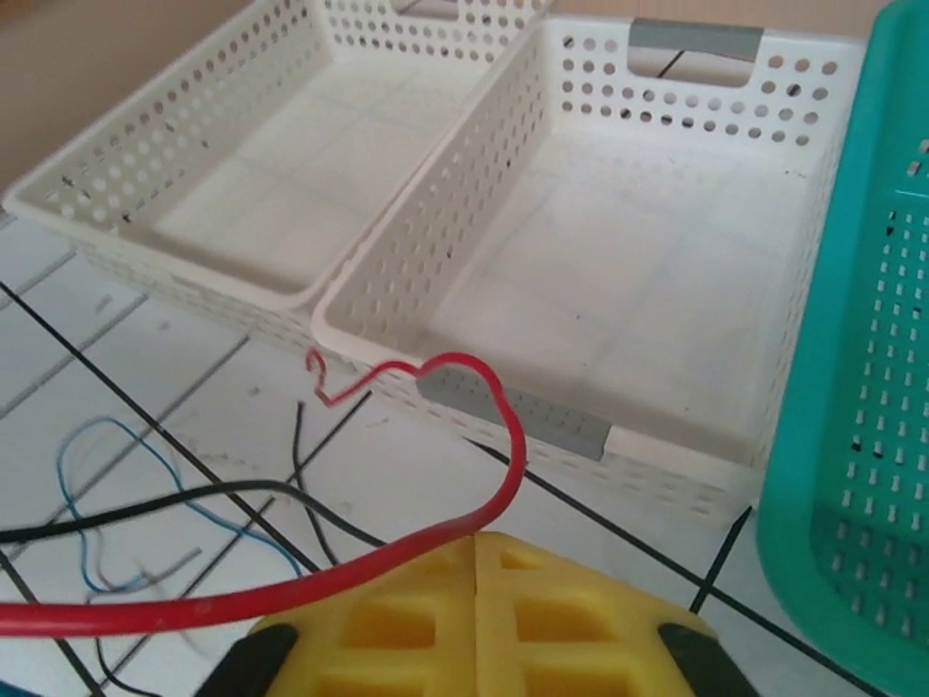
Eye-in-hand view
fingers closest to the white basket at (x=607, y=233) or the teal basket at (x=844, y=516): teal basket
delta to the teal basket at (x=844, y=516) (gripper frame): 6.6 inches right, then 4.2 inches down, then 5.1 inches forward
